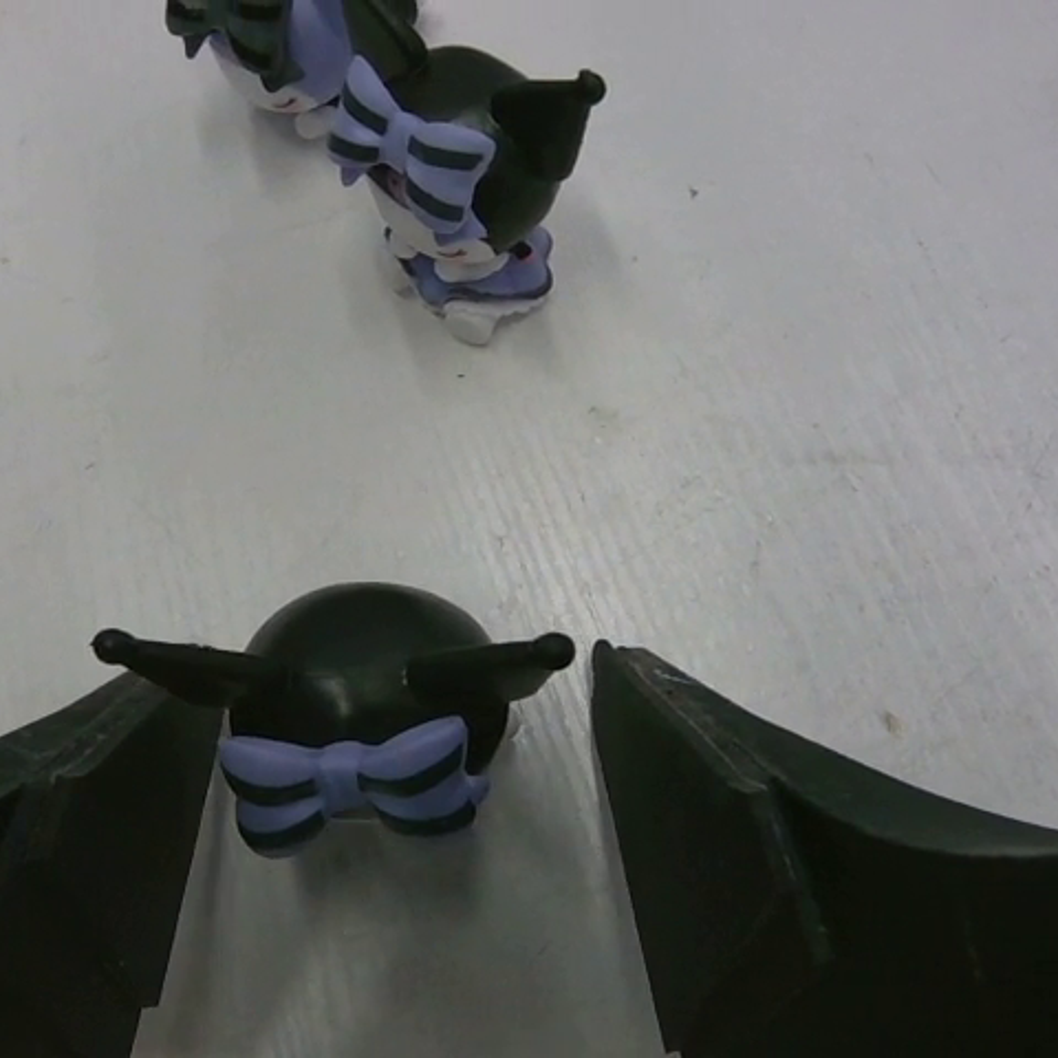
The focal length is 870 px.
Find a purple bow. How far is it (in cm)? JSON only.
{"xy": [441, 159], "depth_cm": 13.2}
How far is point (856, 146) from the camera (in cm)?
17.6
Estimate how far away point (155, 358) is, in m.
0.18
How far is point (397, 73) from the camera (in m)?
0.14
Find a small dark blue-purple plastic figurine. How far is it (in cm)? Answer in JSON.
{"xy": [366, 695], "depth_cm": 10.7}
